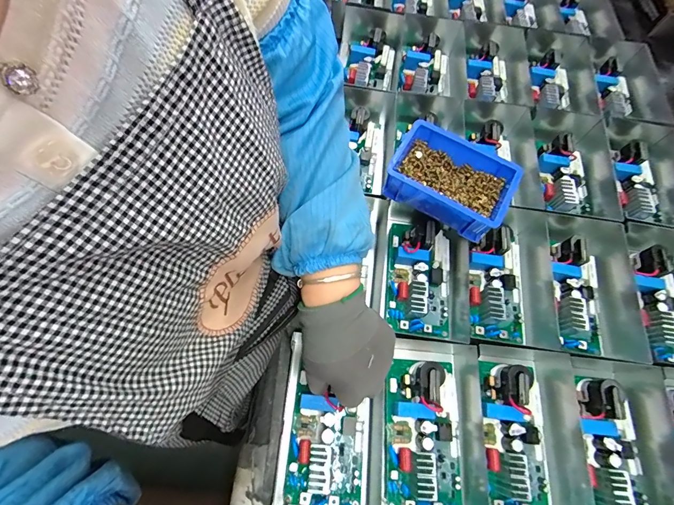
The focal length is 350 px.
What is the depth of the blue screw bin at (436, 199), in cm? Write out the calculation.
Edge pixels: (394, 153), (507, 210)
Real size: about 16.2 cm
Size in pixels = sqrt((507 - 394)^2 + (210 - 153)^2) = 127 px
Distance from the camera = focal length * real size / size in pixels = 350 * 16.2 / 127 = 44.6 cm
